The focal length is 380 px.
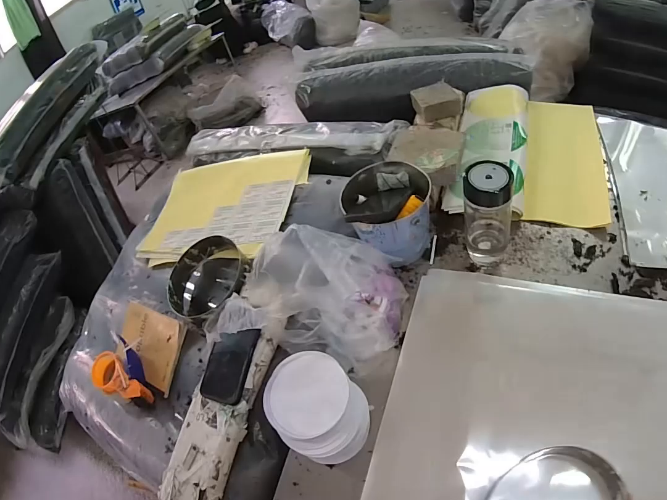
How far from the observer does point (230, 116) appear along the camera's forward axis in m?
2.722

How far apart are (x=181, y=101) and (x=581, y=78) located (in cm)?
305.1

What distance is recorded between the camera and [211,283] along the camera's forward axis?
2.541 feet

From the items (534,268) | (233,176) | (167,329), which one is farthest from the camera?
(233,176)

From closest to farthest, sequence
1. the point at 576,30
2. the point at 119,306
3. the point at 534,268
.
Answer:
the point at 534,268 → the point at 119,306 → the point at 576,30

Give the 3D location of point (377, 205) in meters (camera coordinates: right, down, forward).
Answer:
(0.081, -0.083, 0.699)

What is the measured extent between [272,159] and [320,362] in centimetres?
57.1

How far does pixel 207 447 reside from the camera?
51.0 cm

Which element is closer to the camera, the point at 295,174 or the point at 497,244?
the point at 497,244

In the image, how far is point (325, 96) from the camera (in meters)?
1.171

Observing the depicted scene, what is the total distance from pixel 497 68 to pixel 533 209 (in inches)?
20.41

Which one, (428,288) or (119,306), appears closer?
(428,288)

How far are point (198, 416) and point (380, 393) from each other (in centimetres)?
29.8

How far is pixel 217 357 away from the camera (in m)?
0.584

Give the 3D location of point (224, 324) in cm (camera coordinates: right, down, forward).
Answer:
(-17.9, 11.4, 58.6)

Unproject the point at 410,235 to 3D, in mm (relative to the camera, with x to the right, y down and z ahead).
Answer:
(125, -24, 615)

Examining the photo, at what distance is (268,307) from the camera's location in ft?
2.014

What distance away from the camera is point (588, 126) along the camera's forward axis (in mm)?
763

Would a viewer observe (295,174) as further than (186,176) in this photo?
No

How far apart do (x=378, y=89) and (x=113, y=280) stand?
93.2 cm

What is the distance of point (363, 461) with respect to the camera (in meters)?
0.487

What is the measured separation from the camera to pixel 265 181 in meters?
0.894

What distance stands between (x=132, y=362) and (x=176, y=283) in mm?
183
